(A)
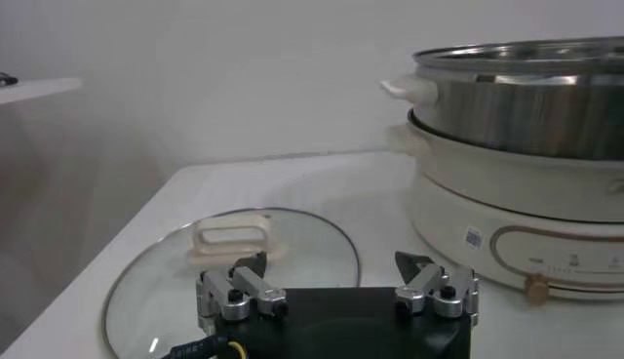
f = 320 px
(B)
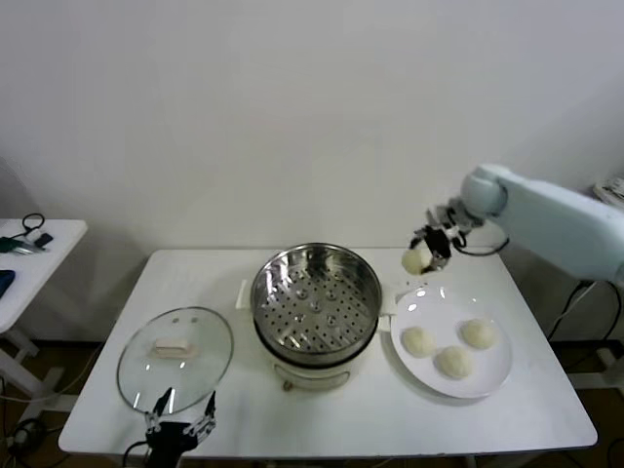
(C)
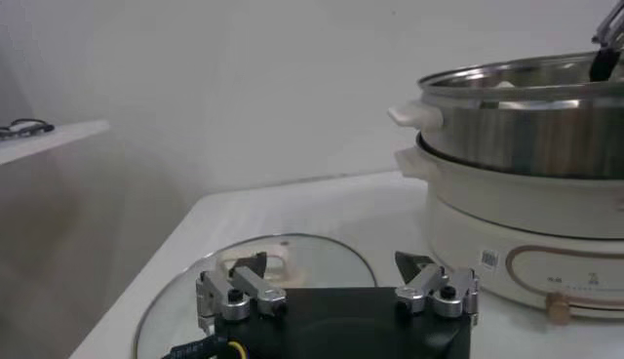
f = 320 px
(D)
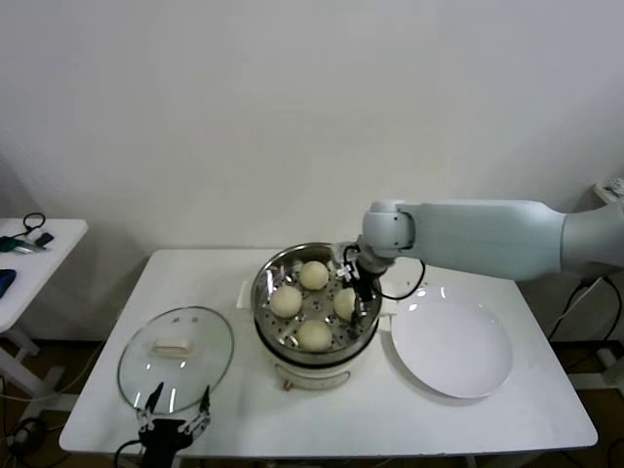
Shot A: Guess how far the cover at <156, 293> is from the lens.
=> approx. 36 centimetres
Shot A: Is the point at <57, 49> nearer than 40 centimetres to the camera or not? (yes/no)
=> no
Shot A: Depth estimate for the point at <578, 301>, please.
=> approx. 30 centimetres
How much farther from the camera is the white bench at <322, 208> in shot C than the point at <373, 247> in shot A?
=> 20 centimetres
